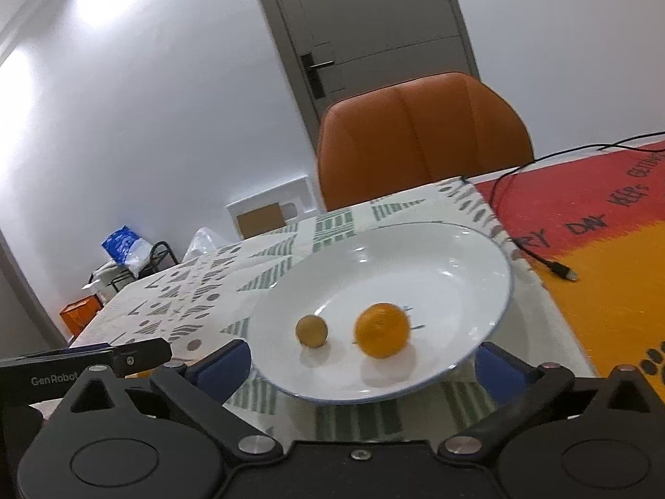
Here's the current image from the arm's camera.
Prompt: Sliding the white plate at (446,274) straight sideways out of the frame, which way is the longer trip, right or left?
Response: left

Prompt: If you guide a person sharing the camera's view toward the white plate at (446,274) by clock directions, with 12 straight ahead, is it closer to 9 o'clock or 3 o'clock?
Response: 3 o'clock

